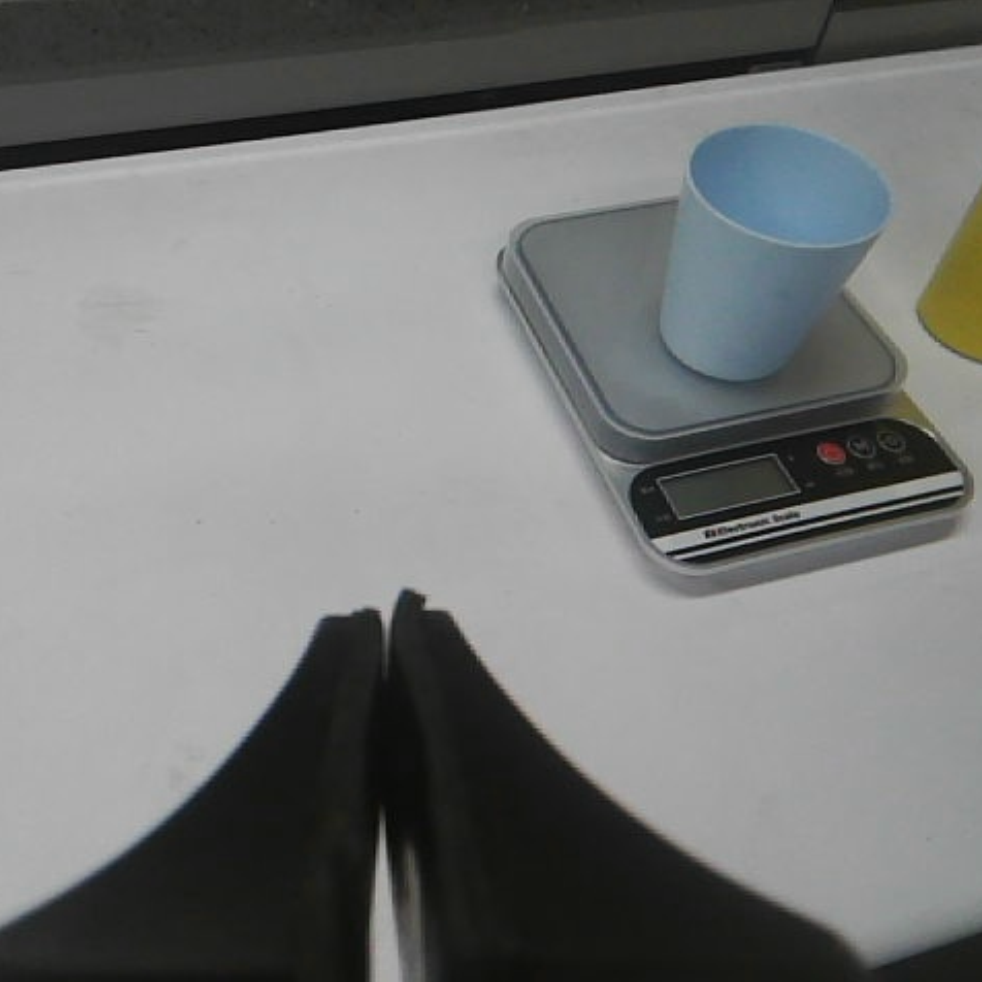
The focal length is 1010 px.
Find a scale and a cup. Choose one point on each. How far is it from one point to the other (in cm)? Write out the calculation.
Scale: pixel (727, 475), depth ≈ 41.9 cm
Cup: pixel (782, 211), depth ≈ 41.9 cm
Difference across the image ≈ 11.1 cm
Depth difference = 41.9 - 41.9 = 0.0 cm
Distance = √(difference across the image² + depth difference²) = √(11.1² + 0.0²) = 11.1 cm
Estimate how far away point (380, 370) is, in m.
0.482
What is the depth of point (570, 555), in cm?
41.5
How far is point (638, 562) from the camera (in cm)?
41.4
